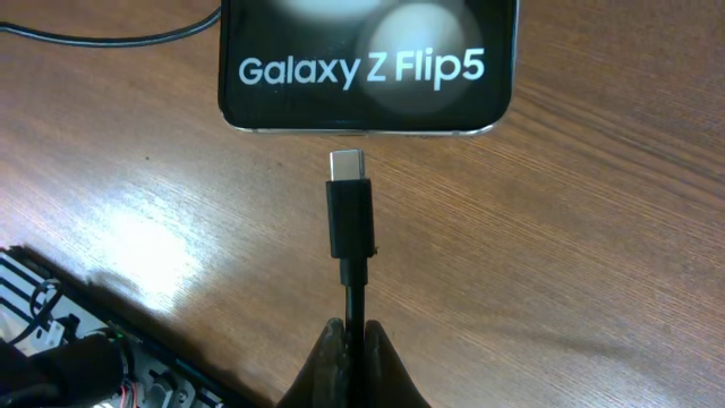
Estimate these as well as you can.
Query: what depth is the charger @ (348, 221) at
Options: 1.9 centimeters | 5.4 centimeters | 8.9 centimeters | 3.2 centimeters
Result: 8.9 centimeters
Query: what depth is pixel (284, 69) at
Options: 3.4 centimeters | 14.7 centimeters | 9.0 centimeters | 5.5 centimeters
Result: 9.0 centimeters
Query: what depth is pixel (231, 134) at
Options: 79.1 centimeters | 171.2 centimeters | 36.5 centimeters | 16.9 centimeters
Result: 36.5 centimeters
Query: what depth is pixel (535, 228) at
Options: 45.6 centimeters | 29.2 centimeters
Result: 29.2 centimeters
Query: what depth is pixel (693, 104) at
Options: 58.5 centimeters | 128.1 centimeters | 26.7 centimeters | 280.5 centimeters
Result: 26.7 centimeters
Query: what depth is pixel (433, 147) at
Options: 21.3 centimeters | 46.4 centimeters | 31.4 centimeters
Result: 31.4 centimeters
